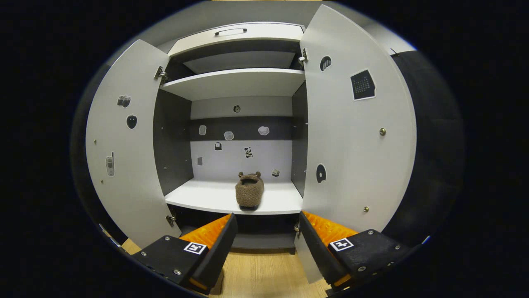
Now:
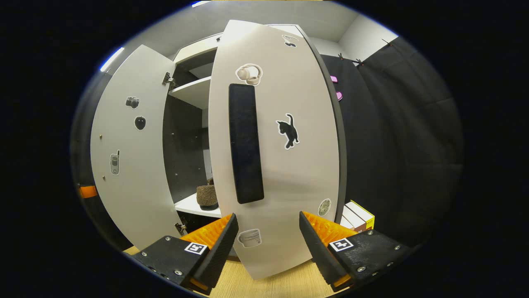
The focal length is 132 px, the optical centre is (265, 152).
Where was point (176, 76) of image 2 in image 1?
[168, 70]
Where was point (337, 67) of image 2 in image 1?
hidden
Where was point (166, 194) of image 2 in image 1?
[157, 188]
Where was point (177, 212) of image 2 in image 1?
[167, 205]
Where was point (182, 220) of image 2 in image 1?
[171, 212]
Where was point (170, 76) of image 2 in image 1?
[162, 70]
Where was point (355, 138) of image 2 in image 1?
hidden
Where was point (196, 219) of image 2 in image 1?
[184, 210]
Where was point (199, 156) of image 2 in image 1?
[186, 148]
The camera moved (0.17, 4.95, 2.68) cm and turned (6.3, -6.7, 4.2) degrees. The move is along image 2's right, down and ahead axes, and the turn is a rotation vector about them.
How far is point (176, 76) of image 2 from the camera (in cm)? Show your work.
Same point in image 1: (168, 70)
Lens distortion: too large to triangulate
Depth ≈ 37.6 cm
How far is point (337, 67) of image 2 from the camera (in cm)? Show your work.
Same point in image 1: hidden, so can't triangulate
Depth ≈ 76.7 cm
